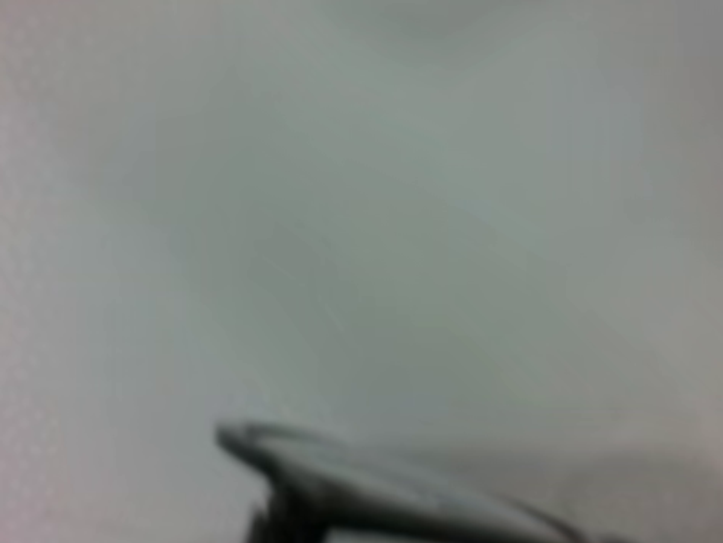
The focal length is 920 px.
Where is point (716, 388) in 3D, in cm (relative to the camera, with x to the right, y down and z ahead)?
(8.9, 2.9, 23.3)

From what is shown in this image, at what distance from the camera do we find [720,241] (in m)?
0.237

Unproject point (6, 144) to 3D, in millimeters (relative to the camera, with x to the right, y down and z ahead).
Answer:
(-82, -29, 215)

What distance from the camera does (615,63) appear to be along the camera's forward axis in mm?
233

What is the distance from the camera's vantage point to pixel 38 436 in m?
0.208

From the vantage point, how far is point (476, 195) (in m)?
0.221

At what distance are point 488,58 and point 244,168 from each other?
6.5 cm

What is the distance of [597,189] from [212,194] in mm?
94

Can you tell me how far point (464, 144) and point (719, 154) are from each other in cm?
7.0

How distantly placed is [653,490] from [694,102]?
0.098 meters

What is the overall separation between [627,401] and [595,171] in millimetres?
57

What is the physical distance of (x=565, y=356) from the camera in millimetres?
223

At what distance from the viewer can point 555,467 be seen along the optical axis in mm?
221

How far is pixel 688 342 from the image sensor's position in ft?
0.764

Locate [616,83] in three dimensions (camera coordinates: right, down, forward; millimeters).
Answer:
(64, -47, 233)

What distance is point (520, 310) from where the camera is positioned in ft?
0.727

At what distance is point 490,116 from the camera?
0.731 feet

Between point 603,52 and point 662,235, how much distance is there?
48 millimetres
